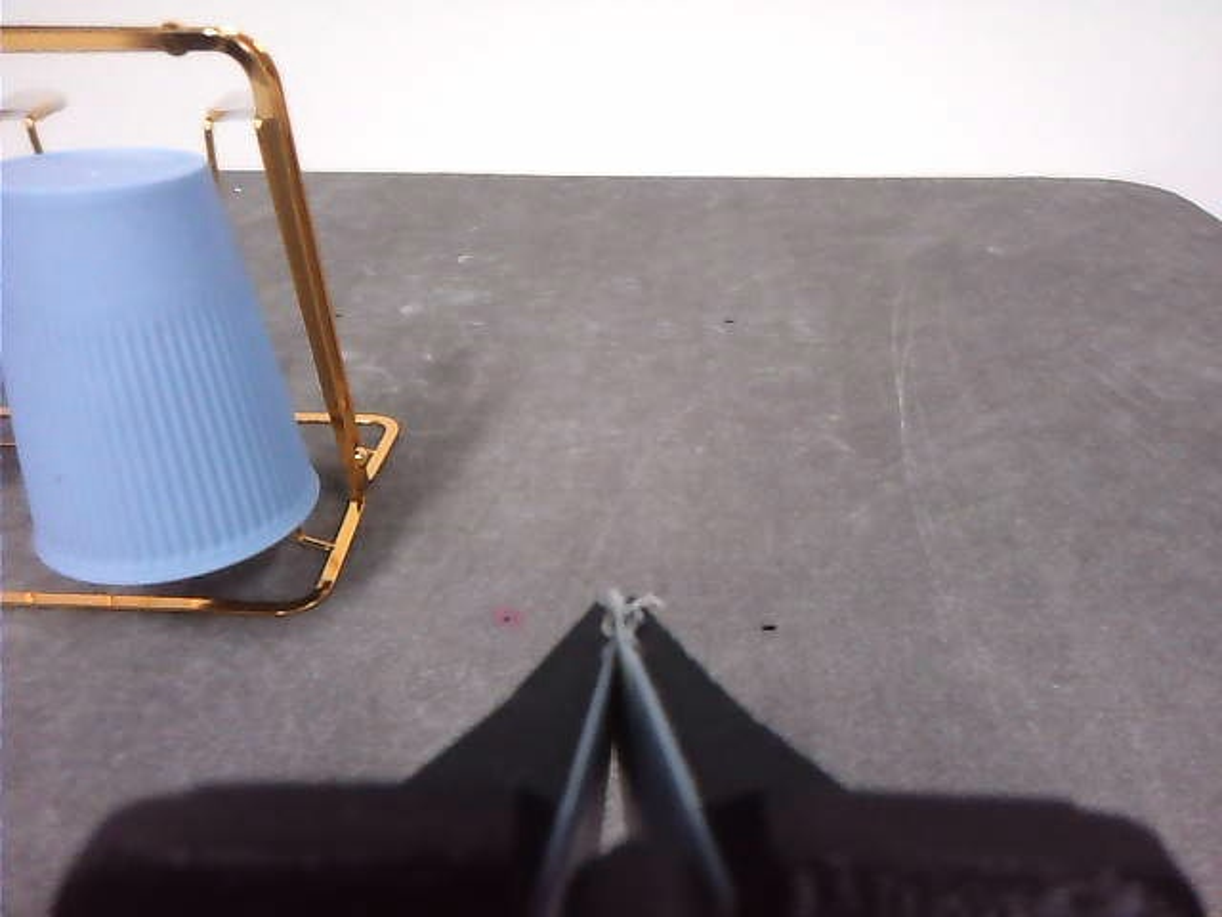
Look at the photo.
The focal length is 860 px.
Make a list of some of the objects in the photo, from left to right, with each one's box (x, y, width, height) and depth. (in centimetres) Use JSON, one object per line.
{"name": "blue plastic cup", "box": [0, 149, 319, 436], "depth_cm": 23.7}
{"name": "gold metal cup rack", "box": [0, 23, 399, 594], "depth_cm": 38.0}

